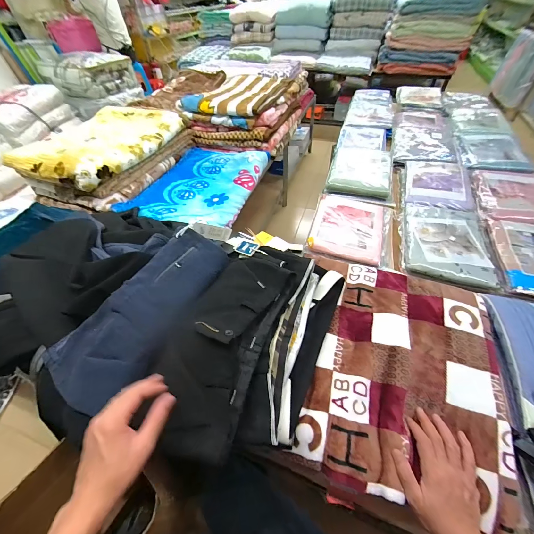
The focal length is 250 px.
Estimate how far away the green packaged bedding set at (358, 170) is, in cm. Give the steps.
Edge pixels: (328, 173), (391, 173)
Real size ≈ 31.7 cm
Size in the image = 391 − 328 = 63 px
Distance from the camera = focal length × real size ÷ size in the image = 250 × 31.7 ÷ 63 = 125.8 cm
